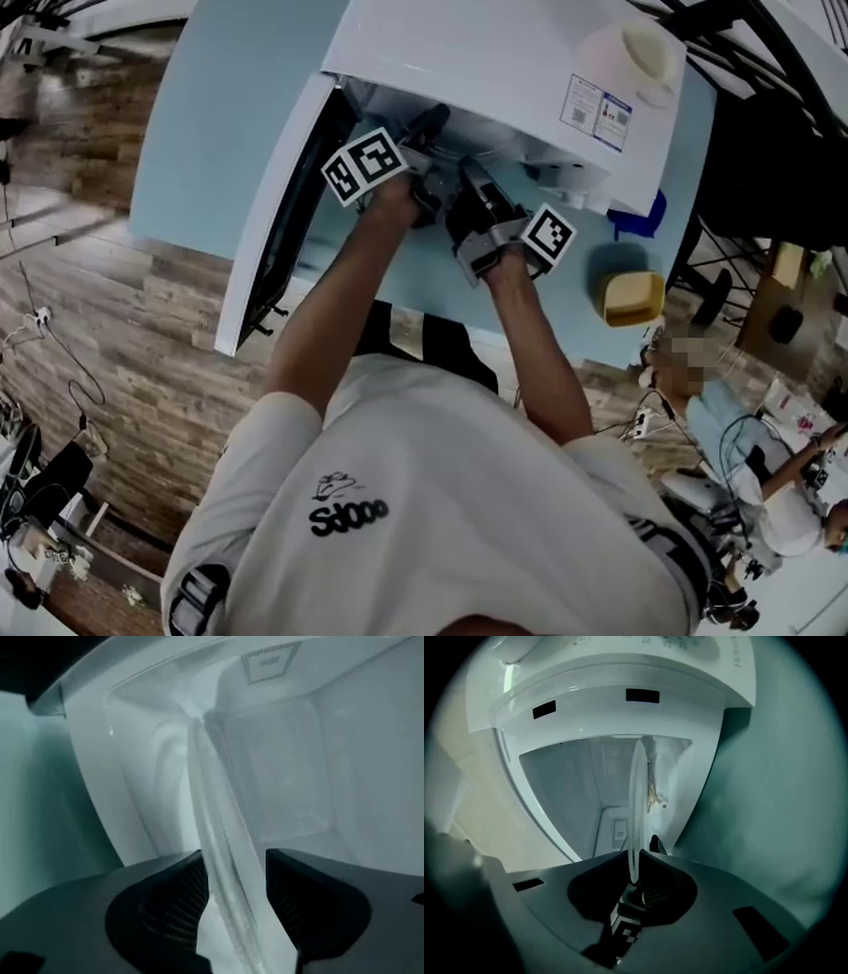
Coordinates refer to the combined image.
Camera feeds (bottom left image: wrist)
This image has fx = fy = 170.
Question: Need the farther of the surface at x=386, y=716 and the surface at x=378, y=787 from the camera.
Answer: The surface at x=378, y=787

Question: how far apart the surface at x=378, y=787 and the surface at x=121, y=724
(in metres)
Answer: 0.250 meters

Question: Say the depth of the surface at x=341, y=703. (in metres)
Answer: 0.159 meters

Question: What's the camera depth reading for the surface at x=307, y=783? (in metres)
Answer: 0.291 meters

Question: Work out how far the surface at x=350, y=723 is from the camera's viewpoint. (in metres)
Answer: 0.159 meters

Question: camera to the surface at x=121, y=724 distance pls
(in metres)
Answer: 0.079 meters

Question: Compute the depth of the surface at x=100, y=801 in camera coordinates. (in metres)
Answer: 0.087 meters

